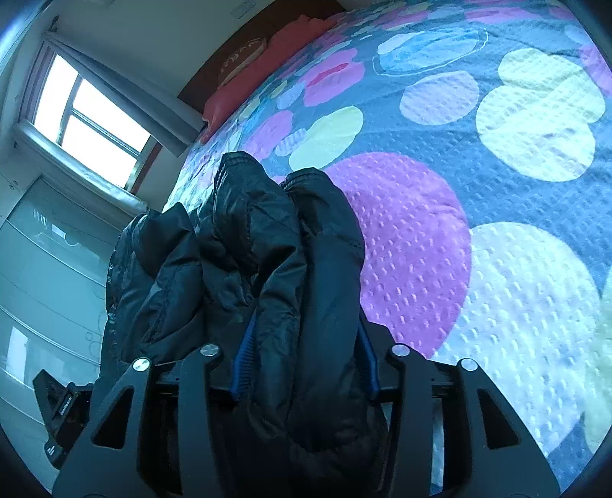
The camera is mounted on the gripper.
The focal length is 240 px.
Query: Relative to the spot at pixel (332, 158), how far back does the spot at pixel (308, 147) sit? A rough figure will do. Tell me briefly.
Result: Around 4 cm, I think.
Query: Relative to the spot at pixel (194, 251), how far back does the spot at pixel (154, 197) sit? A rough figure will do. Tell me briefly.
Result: Around 168 cm, I think.
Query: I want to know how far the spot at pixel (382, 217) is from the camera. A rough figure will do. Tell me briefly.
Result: Around 14 cm.
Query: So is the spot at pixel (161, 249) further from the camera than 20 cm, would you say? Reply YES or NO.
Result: NO.
